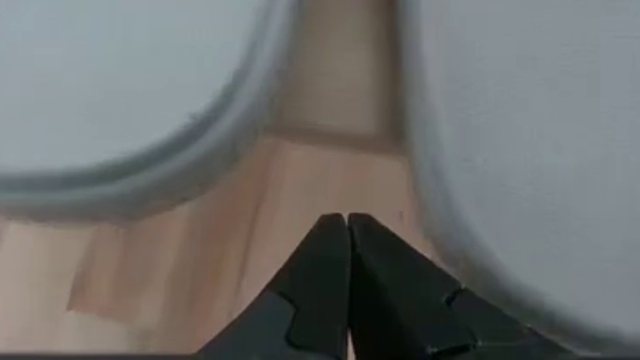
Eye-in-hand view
Operator: Report the depth value at the spot at pixel (85,328). Answer in centimeters. Reply in plain English.
Robot: Roughly 26.0 cm.
Operator: Of the two, the spot at pixel (229,295) and the spot at pixel (598,54), which one is farther back? Reply in plain English.
Robot: The spot at pixel (229,295).
Operator: In this image, is the spot at pixel (130,273) over 40 cm away from the camera? Answer yes or no.
Robot: No.
Operator: The spot at pixel (101,314) — depth (centimeters)? Reply in plain English.
Robot: I'd estimate 26.1 cm.
Operator: please estimate depth for the spot at pixel (109,304)
Answer in centimeters. Reply in plain English.
Robot: That's 26.3 cm.
Operator: How far into the scene is the spot at pixel (353,23), counting from the camera (centimeters)? Reply in plain English.
Robot: Looks like 11.7 cm.
Operator: how far apart the spot at pixel (85,328) and the spot at pixel (101,314)
Answer in centimeters. Reply in plain English.
Robot: 0.9 cm or so.
